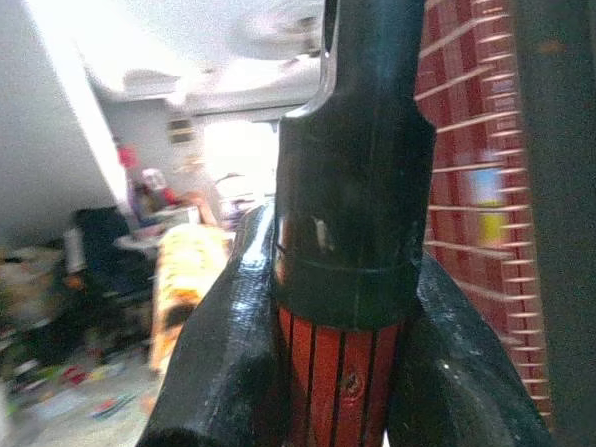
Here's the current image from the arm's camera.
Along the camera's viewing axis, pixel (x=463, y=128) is 0.524 m out.
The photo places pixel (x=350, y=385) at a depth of 0.062 m.
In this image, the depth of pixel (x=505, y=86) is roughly 0.470 m.
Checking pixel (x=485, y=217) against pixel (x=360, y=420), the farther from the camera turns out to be pixel (x=485, y=217).
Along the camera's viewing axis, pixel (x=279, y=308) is 0.062 m out.
